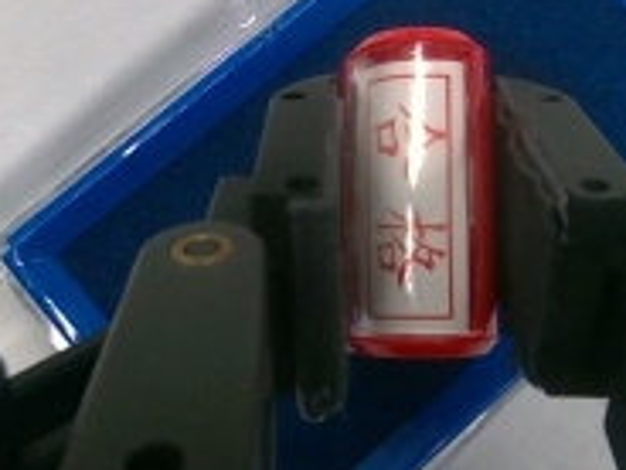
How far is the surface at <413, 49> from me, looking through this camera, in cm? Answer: About 10 cm from the camera.
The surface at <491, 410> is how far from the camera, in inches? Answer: It's 5 in away.
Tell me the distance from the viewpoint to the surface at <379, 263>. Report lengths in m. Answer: It's roughly 0.10 m from the lens.
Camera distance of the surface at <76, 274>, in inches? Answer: The depth is 6 in.
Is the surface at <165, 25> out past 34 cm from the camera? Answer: no
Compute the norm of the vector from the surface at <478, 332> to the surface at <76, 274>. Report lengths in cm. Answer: Straight line: 8 cm.
